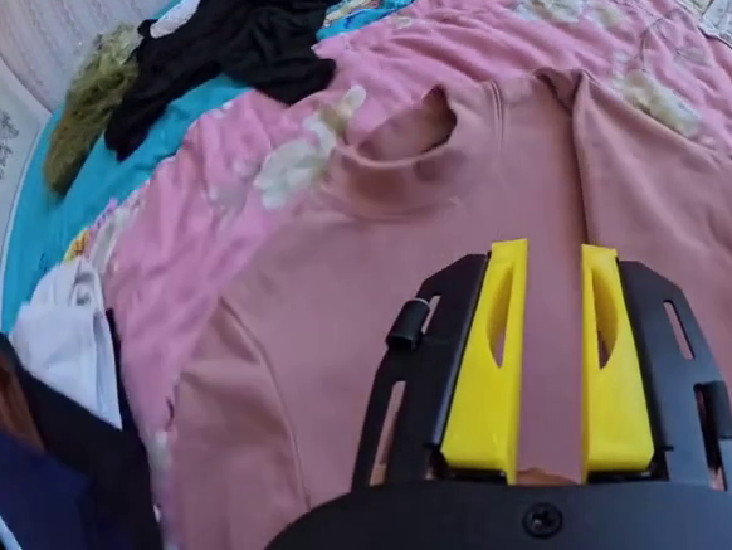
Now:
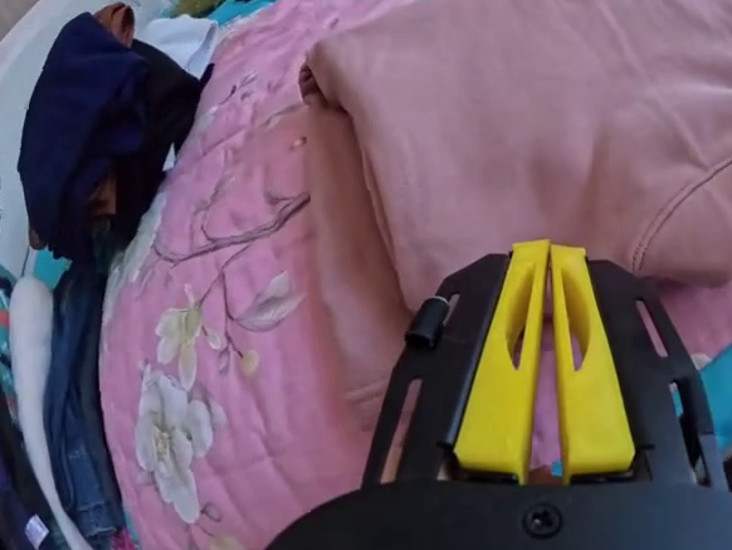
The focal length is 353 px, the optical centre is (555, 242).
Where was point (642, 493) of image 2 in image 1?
on the gripper
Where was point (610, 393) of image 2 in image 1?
moved
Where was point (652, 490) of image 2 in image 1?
on the gripper
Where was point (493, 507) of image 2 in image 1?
on the gripper
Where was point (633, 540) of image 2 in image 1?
on the gripper
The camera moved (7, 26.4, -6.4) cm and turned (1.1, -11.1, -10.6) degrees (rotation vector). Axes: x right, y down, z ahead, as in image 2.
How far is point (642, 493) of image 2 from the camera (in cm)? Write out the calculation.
In image 1: it moves with the camera, so can't triangulate
Estimated depth ≈ 4.8 cm
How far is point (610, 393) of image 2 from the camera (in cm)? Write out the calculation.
In image 1: it moved, so can't triangulate
Estimated depth ≈ 7.2 cm
